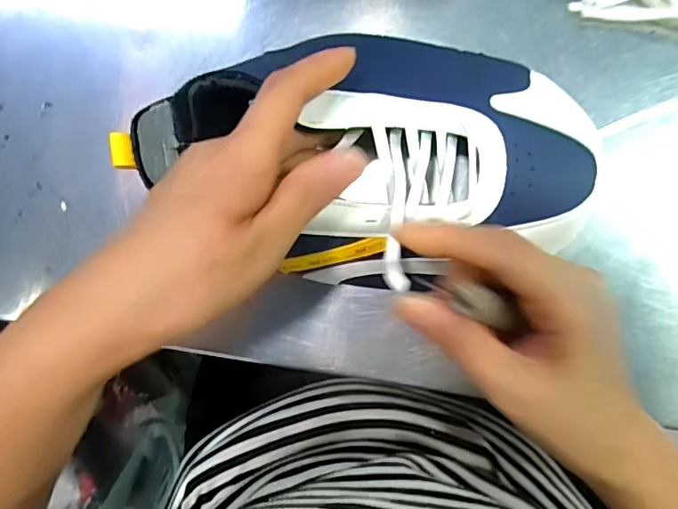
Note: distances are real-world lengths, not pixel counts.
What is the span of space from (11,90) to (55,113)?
0.037 metres

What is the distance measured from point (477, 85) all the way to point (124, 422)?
638 millimetres

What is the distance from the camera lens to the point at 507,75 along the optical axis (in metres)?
0.289

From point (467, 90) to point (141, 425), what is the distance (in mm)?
659

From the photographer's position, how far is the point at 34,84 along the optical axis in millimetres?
347

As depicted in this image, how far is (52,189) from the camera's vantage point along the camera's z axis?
0.347 m

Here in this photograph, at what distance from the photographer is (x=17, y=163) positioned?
34.8 centimetres

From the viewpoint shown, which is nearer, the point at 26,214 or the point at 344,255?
the point at 344,255

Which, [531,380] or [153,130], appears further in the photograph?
[153,130]

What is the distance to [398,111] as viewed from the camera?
0.255 metres

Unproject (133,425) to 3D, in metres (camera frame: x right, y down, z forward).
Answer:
(-0.287, 0.239, 0.708)

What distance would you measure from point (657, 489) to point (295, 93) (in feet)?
0.754

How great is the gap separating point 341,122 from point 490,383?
0.456 feet

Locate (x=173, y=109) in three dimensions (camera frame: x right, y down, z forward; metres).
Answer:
(-0.085, -0.075, 0.260)

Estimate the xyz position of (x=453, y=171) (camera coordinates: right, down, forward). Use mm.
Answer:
(60, -44, 265)

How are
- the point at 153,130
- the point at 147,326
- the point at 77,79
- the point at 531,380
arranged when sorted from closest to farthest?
the point at 147,326 < the point at 531,380 < the point at 153,130 < the point at 77,79

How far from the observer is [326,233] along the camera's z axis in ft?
0.841

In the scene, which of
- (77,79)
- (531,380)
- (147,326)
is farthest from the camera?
(77,79)

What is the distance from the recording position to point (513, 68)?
11.51 inches

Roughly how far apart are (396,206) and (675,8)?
7.76 inches

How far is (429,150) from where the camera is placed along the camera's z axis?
0.866ft

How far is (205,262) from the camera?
18.8cm
